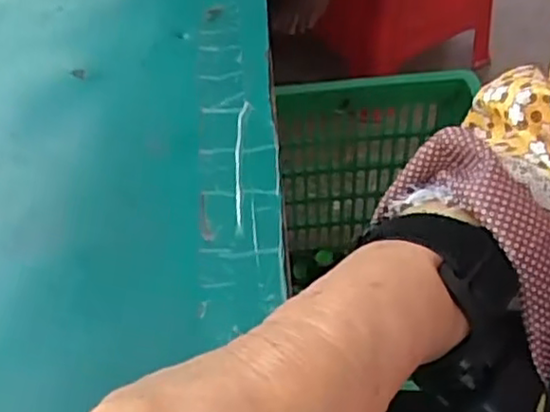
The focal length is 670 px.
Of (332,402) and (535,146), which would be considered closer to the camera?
(332,402)

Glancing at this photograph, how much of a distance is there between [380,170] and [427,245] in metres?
0.781

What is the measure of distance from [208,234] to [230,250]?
0.019m

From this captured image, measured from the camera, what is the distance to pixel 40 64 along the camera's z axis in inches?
19.35

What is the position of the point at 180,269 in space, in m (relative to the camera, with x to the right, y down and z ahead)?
(-0.051, 0.035, 0.359)

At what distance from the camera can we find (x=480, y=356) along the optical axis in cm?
25.7

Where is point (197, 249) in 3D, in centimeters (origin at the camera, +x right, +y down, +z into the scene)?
(-4.3, 2.5, 36.9)

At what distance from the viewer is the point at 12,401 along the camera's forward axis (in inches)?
12.43

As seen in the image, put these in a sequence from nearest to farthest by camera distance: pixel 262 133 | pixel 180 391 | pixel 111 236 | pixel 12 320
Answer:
pixel 180 391, pixel 12 320, pixel 111 236, pixel 262 133

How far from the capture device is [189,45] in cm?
50.2

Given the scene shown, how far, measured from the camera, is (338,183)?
1.040 meters

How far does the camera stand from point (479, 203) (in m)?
0.258

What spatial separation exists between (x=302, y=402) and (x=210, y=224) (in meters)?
0.205

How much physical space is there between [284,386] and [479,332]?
9.7cm

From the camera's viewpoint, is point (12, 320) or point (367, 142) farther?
point (367, 142)

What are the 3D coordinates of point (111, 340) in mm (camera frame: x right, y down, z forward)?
(-83, 68, 333)

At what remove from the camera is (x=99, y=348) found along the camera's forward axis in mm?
331

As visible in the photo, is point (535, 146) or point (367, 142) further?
point (367, 142)

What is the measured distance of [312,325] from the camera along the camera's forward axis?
21.5cm

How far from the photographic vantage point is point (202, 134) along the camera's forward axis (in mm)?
434

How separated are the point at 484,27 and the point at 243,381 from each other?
1.403 m

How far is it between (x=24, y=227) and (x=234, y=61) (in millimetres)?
192

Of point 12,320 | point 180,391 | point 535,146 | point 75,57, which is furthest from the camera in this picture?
point 75,57
